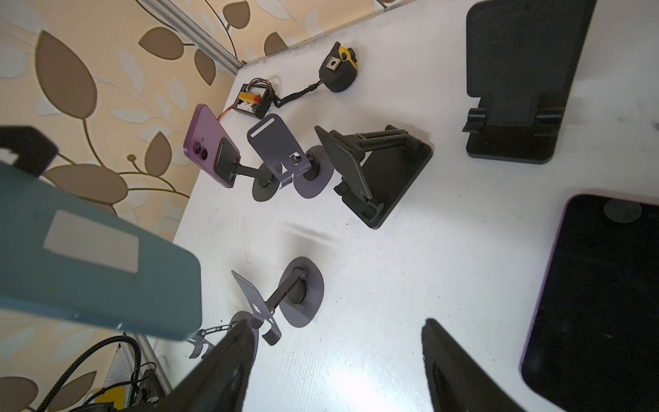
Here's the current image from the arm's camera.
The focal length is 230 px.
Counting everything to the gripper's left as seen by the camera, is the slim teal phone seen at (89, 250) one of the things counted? yes
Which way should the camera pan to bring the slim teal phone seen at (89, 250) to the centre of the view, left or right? left
